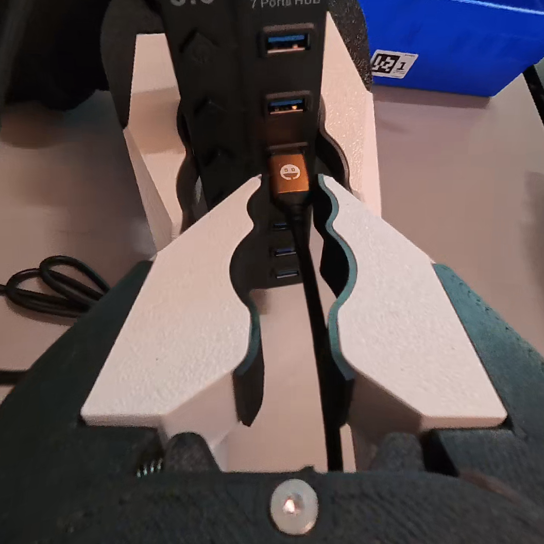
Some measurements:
### What distance is the blue bin at column 468, row 23 from the camera at?
About 29.3 centimetres

### distance the blue bin at column 468, row 23 and the orange USB plug at column 286, row 175
About 26.8 centimetres

### Depth-wise, the orange USB plug at column 286, row 175 or the surface at column 67, row 352: which comes first?
The surface at column 67, row 352

### what's the real distance the surface at column 312, row 409 to the surface at column 156, row 323
About 19.9 centimetres

### What's the distance from my viewpoint to the surface at column 111, row 199?
About 28.0 centimetres

